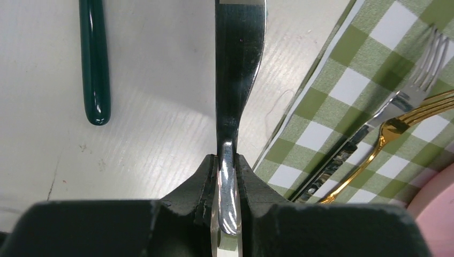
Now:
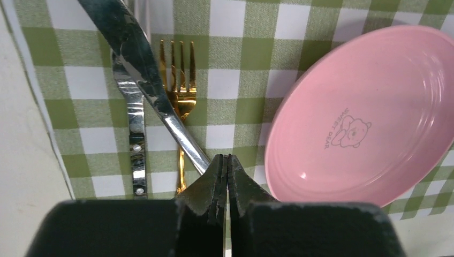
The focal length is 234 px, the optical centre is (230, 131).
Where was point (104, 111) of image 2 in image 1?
[339, 114]
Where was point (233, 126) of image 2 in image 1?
[407, 162]
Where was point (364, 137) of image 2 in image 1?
out of view
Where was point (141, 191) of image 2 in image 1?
[311, 191]
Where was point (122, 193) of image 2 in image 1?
[288, 187]
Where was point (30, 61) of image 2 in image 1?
[328, 53]
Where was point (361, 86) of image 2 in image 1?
out of view
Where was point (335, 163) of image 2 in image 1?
[444, 217]
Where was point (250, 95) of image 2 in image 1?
[437, 143]
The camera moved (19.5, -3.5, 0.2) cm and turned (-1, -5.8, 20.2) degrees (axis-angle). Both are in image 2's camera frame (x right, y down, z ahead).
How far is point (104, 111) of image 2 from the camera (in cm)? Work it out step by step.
In image 1: (339, 114)
Lens distortion: small
Corrected for the turn = (339, 114) rotated by (1, 5.8, -20.2) degrees = (355, 66)
Shift in x = 355 - 104 = 251 px
Pixels from centre = 355 - 230 = 125 px
Depth = (focal length * move right - pixels from centre * move ahead) / shift = (234 * 19.5 - 125 * 0.2) / 251 = (4563 - 25) / 251 = 4538 / 251 = 18.1 cm
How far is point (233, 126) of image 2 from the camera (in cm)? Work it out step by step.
In image 1: (407, 162)
Lens distortion: small
Corrected for the turn = (407, 162) rotated by (1, 5.8, -20.2) degrees = (446, 88)
Shift in x = 446 - 233 = 213 px
Pixels from centre = 446 - 230 = 216 px
Depth = (focal length * move right - pixels from centre * move ahead) / shift = (234 * 19.5 - 216 * 0.2) / 213 = (4563 - 43.2) / 213 = 4519.8 / 213 = 21.2 cm
